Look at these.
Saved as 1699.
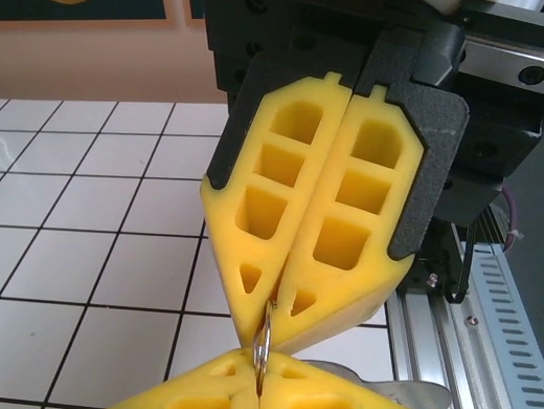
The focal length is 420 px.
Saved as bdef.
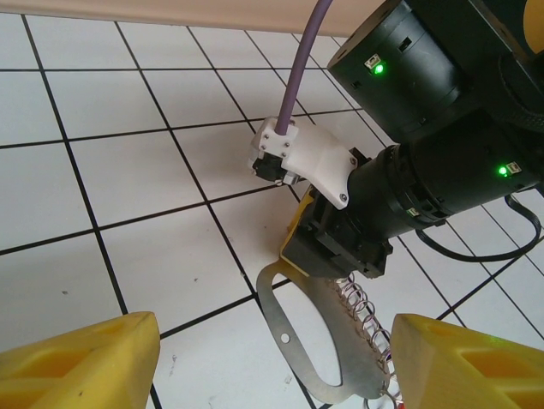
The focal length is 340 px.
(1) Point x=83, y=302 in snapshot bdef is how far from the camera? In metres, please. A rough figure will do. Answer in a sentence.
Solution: Relative to the camera, point x=83, y=302 in snapshot bdef sits at a depth of 0.24 m.
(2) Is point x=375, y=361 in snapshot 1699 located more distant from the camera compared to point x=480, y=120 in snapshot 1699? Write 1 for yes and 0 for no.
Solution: 1
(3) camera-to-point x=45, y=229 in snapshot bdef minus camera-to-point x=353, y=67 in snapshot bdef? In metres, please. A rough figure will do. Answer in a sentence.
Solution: Measured from the camera, point x=45, y=229 in snapshot bdef sits behind point x=353, y=67 in snapshot bdef by 0.09 m.
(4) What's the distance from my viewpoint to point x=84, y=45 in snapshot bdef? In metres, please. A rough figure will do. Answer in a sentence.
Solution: Point x=84, y=45 in snapshot bdef appears at a camera distance of 0.39 m.
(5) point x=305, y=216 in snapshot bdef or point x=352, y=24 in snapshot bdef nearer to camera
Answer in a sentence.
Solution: Checking point x=305, y=216 in snapshot bdef against point x=352, y=24 in snapshot bdef, the one with less depth is point x=305, y=216 in snapshot bdef.
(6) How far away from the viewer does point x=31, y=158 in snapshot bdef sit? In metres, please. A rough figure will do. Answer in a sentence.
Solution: The depth of point x=31, y=158 in snapshot bdef is 0.29 m.
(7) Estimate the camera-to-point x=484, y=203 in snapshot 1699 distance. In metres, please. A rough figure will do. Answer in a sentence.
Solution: Measured from the camera, point x=484, y=203 in snapshot 1699 is 0.14 m away.
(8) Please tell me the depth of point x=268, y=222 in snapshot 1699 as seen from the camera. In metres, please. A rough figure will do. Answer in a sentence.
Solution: Point x=268, y=222 in snapshot 1699 has a depth from the camera of 0.10 m.
